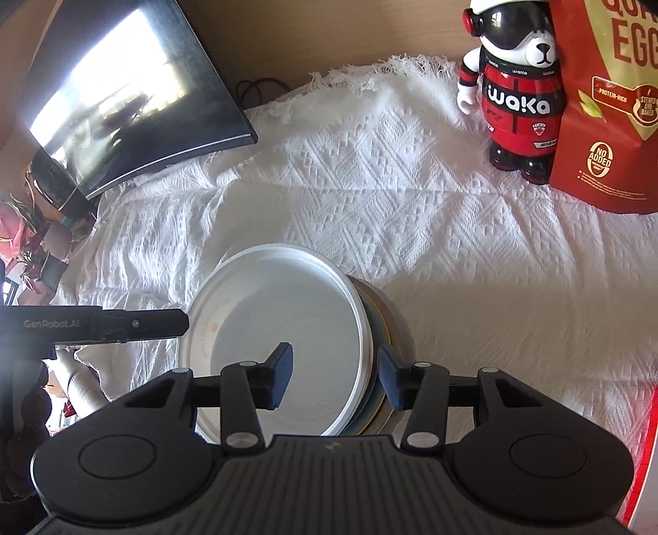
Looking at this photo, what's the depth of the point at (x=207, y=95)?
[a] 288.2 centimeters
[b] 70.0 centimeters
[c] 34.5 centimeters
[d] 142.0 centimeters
[c]
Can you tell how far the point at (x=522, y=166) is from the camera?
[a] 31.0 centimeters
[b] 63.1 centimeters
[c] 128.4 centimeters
[a]
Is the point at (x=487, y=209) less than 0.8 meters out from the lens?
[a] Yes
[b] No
[a]
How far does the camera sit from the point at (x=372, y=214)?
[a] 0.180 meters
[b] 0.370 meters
[b]
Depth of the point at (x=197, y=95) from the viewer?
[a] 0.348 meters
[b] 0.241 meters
[a]
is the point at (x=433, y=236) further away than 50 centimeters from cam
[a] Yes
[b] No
[b]
